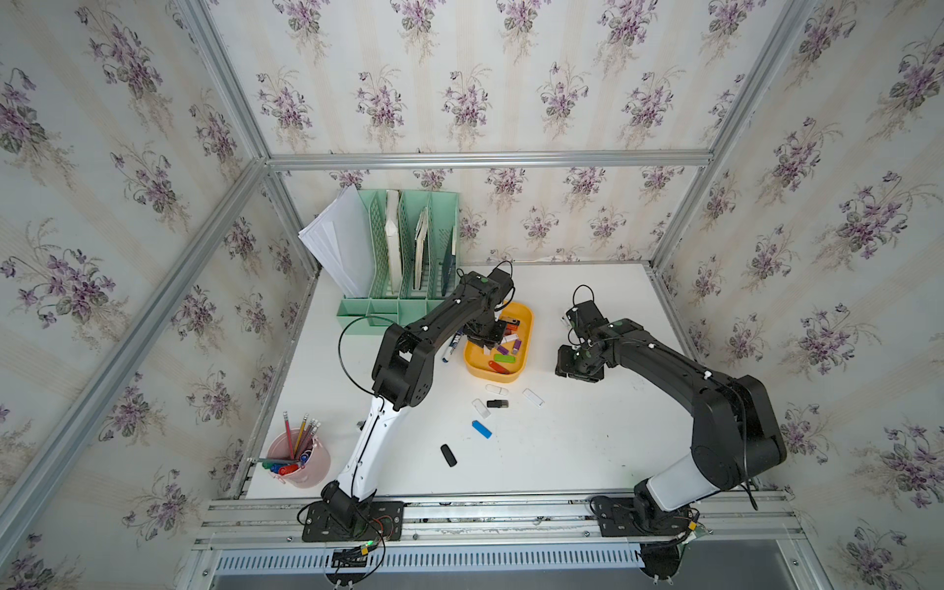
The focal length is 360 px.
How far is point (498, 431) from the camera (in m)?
0.874
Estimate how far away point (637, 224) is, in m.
1.164
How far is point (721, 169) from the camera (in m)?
0.975
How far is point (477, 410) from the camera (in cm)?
90.5
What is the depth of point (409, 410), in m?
0.640
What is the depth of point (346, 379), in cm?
54.4
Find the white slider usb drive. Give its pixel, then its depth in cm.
(470, 439), 86.0 cm
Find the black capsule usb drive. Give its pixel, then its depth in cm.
(451, 459), 82.7 cm
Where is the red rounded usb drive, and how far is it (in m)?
(492, 364), 0.984 m
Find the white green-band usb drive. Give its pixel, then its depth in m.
(501, 390), 0.932 m
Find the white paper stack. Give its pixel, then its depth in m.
(341, 237), 0.965 m
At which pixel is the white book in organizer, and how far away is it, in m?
(393, 224), 0.945 m
